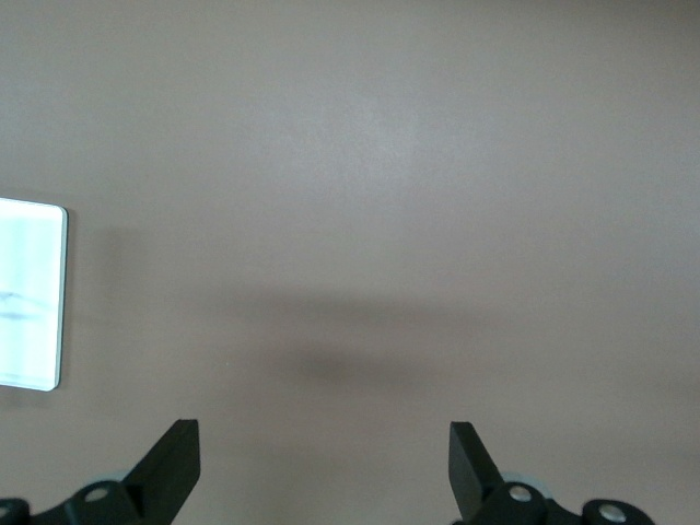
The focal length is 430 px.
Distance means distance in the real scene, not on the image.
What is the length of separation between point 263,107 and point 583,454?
1.947ft

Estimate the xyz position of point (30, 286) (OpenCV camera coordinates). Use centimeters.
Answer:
(-41.4, 2.4, 53.8)

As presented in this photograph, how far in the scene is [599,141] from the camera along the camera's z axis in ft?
1.612

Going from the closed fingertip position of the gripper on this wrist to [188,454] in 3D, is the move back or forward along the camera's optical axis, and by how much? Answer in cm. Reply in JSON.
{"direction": "back", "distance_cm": 2.3}

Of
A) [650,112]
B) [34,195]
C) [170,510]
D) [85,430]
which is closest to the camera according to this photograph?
[170,510]

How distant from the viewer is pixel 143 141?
510mm

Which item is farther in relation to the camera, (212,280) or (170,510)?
(212,280)

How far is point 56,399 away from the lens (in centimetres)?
56.0

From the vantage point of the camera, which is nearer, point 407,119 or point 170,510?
point 170,510

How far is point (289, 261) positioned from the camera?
52.4cm

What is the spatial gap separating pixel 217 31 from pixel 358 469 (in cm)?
57.2

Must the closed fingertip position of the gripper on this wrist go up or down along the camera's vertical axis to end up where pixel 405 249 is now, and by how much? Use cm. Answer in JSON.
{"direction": "up", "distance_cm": 8.3}

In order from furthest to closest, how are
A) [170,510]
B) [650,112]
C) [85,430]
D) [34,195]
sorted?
[85,430] > [34,195] > [650,112] > [170,510]

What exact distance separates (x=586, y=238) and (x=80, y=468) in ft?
2.381

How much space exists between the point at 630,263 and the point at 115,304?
64.3 centimetres

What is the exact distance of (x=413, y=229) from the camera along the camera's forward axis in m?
0.513

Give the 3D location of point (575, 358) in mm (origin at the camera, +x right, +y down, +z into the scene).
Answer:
(279, 114, 528)

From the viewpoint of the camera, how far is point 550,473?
0.550 meters

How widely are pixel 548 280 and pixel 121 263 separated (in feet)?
1.742

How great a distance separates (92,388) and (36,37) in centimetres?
43.7

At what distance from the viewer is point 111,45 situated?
19.53 inches

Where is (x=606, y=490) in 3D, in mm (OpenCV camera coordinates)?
(332, 293, 550)

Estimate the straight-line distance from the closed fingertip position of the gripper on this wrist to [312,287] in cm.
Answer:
36.7

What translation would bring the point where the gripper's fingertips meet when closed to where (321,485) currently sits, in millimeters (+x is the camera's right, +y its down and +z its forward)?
(-33, 229, 399)

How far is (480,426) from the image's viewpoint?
54.4 cm

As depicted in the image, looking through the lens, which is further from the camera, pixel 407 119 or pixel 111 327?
pixel 111 327

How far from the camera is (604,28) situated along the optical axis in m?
0.474
